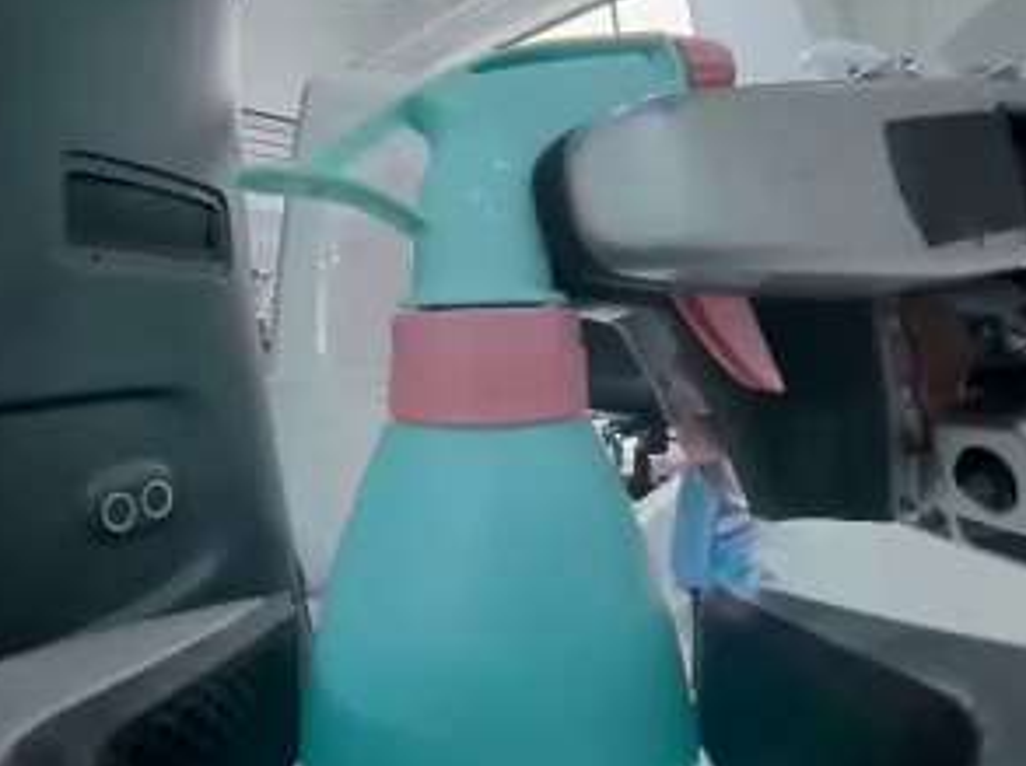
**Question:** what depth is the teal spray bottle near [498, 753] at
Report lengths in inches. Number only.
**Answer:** 2.4

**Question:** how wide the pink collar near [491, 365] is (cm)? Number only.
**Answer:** 1.5

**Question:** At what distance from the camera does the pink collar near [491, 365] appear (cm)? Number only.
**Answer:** 7.0

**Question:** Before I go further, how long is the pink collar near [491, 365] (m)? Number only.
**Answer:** 0.028

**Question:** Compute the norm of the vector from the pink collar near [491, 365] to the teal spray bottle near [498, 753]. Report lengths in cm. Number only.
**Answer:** 5.3

